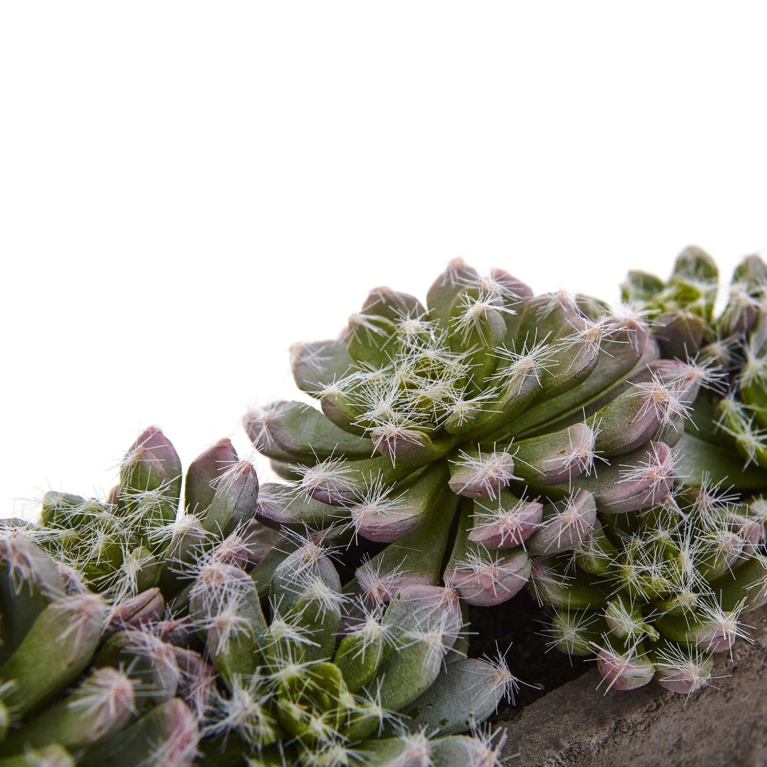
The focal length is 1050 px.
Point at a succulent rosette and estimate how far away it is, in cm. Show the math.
Pixel: (474, 436)
Edges: (263, 486), (708, 382)
Span in pixels = √((708 − 263)² + (486 − 382)²) = 457 px
Actual span ≈ 7.5 cm
Distance from the camera = focal length × actual span ÷ span in pixels = 1050 × 7.5 ÷ 457 = 17.2 cm
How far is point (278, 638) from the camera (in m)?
0.153
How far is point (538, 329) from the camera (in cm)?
18.3
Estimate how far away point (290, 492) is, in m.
0.175
